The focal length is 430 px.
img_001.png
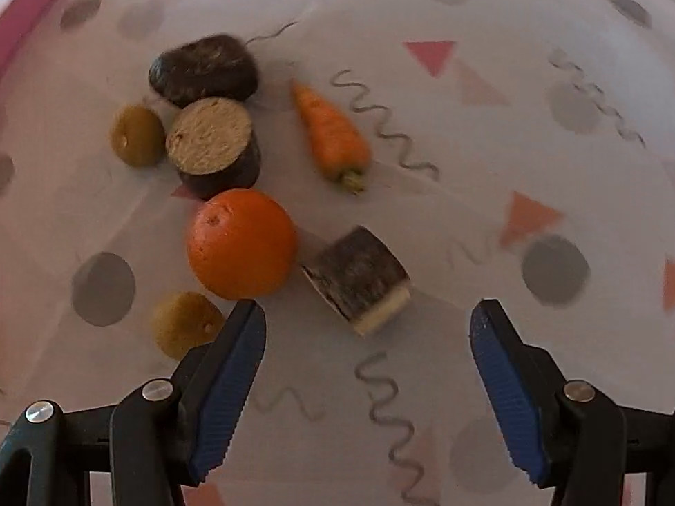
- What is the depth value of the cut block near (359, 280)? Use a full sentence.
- The distance from the camera to the cut block near (359, 280) is 4.9 inches.
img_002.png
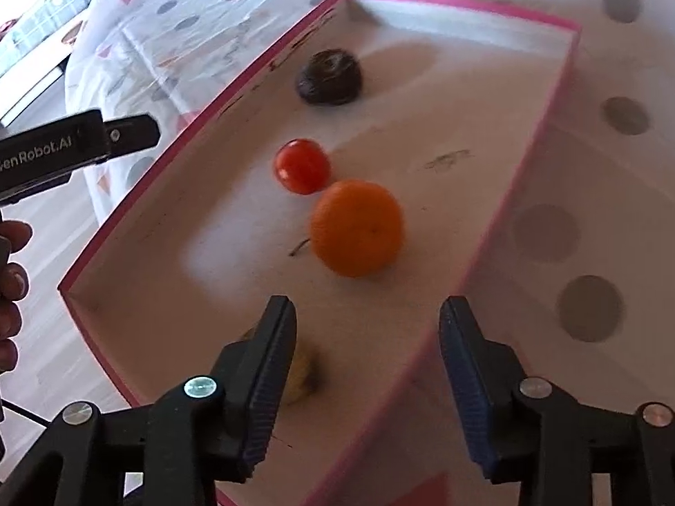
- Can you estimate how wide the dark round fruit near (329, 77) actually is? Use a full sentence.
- The width of the dark round fruit near (329, 77) is 1.6 inches.
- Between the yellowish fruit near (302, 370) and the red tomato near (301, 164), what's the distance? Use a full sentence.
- The distance separating the yellowish fruit near (302, 370) and the red tomato near (301, 164) is roughly 3.9 inches.
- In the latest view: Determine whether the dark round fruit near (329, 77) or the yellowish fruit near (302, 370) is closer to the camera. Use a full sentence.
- The nearer to the camera, of the dark round fruit near (329, 77) and the yellowish fruit near (302, 370), is the yellowish fruit.
